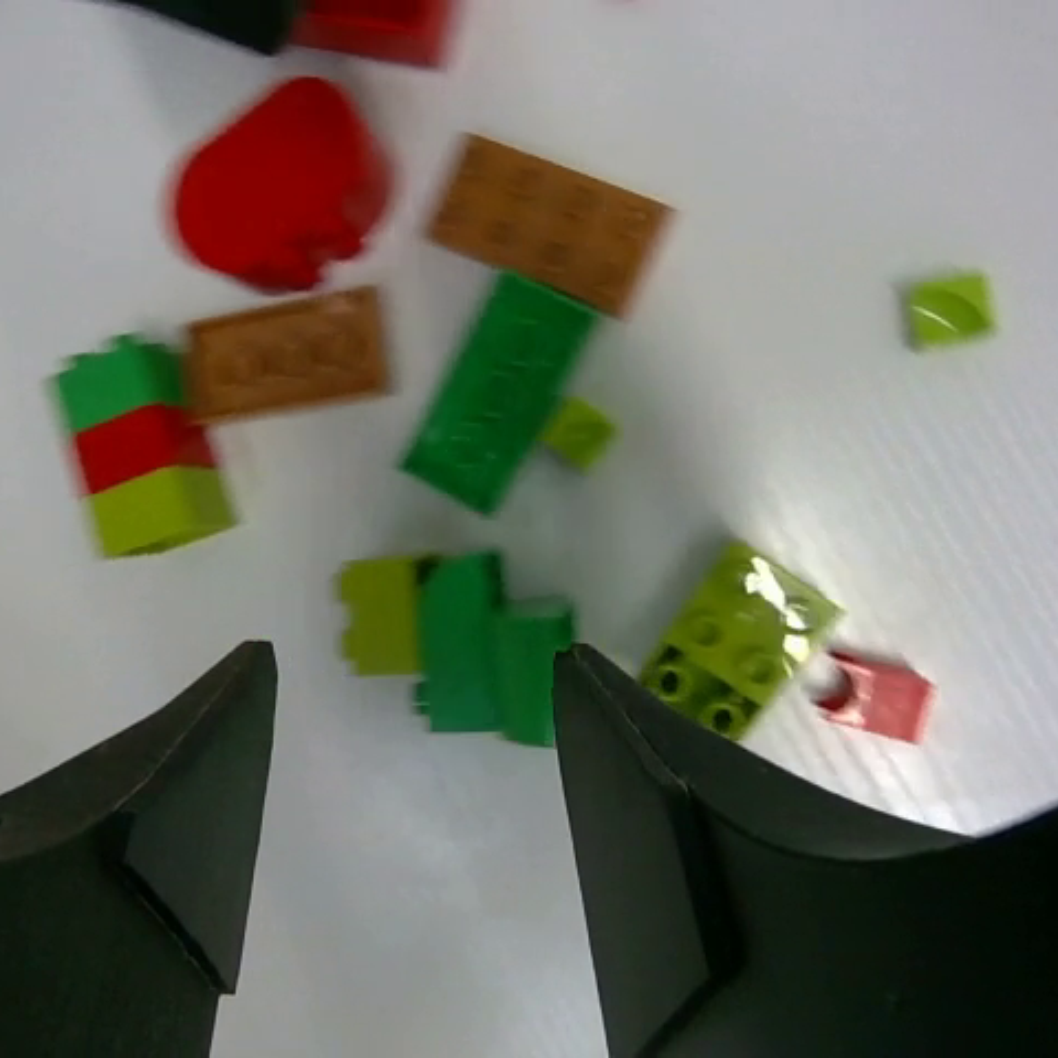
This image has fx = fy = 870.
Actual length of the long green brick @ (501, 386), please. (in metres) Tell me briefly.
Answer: Maybe 0.064 m.
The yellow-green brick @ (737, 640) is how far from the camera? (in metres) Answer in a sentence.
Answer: I'd estimate 0.220 m.
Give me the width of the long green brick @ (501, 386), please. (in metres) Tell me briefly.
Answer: Best guess: 0.032 m.
